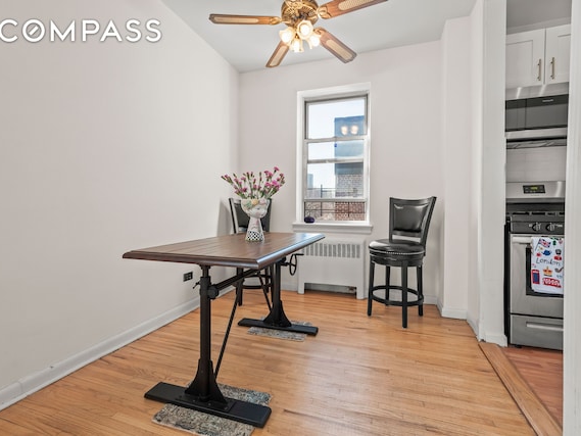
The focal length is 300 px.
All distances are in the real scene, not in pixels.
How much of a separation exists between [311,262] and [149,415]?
2.39 metres

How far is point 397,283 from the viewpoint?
11.2ft

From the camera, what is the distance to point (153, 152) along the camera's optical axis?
273 centimetres

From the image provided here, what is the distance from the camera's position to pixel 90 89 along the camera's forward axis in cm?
215

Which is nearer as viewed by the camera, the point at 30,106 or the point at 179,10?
the point at 30,106

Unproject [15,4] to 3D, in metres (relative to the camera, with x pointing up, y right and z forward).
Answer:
(1.20, -1.55, 1.75)

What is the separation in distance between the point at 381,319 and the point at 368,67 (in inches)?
112

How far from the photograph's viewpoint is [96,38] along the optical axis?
2.20m

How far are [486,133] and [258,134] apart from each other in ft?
8.84

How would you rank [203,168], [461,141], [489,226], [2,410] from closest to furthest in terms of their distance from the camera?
[2,410]
[489,226]
[461,141]
[203,168]

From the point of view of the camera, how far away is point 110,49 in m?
2.31

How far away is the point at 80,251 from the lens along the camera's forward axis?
2.08 metres

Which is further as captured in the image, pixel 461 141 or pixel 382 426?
pixel 461 141

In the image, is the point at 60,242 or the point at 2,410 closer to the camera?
the point at 2,410

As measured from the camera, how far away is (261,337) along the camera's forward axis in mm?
2481

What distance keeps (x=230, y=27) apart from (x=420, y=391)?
358cm

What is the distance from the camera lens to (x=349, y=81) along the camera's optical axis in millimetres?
3606

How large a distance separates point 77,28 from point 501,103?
315 cm

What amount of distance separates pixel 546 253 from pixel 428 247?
1.21 meters

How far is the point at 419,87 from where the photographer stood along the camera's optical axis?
330cm

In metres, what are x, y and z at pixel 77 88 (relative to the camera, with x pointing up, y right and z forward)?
(0.87, -1.42, 2.06)

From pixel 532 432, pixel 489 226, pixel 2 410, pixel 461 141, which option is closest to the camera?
pixel 532 432

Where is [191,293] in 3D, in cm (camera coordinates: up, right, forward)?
(-80, -104, 321)
